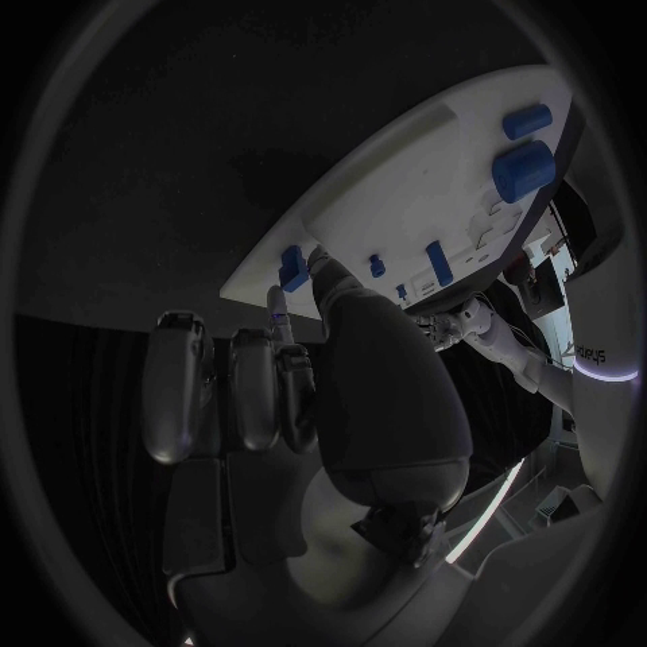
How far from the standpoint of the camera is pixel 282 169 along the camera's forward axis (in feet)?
0.304

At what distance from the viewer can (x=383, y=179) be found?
0.297 ft

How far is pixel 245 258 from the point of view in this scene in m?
0.147

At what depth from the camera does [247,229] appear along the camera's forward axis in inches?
4.86

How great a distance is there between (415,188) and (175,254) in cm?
18.4

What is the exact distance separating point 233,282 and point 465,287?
60.9 centimetres

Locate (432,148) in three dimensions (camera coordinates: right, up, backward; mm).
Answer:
(65, 81, -74)

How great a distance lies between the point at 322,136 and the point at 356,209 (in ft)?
0.140

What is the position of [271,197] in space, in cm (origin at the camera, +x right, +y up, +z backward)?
(-3.1, 6.7, -10.7)

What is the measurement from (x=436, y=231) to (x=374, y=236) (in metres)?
0.071

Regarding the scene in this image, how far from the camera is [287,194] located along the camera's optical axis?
10.9 centimetres

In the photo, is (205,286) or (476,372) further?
(476,372)

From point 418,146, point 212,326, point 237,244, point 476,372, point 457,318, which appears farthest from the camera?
point 476,372

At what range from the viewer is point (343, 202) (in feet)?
0.331

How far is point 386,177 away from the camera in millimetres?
89

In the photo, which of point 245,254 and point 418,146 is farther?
point 245,254

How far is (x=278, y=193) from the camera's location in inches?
4.18
